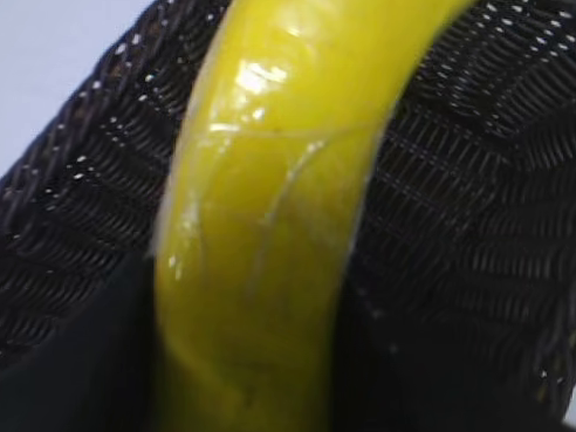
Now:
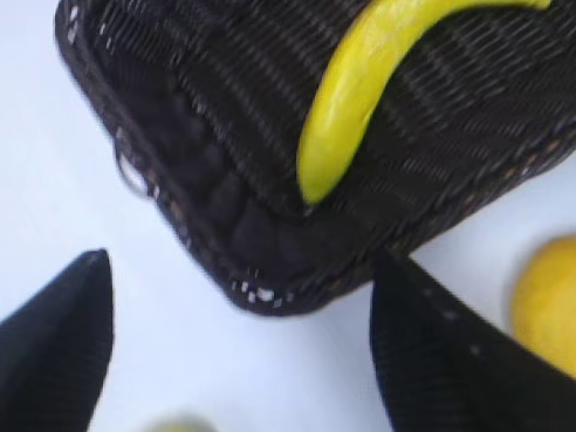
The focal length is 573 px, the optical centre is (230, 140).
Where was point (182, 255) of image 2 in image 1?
out of view
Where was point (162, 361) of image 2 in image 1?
out of view
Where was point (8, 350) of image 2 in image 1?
on the gripper
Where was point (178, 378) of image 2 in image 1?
out of view
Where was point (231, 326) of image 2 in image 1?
out of view
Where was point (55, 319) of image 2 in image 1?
on the gripper
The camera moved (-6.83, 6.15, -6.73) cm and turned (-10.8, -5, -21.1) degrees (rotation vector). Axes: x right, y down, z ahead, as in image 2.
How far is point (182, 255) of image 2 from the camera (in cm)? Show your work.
In image 1: out of view, so can't triangulate
Estimated depth ≈ 35.6 cm
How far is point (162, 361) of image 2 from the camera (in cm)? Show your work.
In image 1: out of view, so can't triangulate
Estimated depth ≈ 35.2 cm
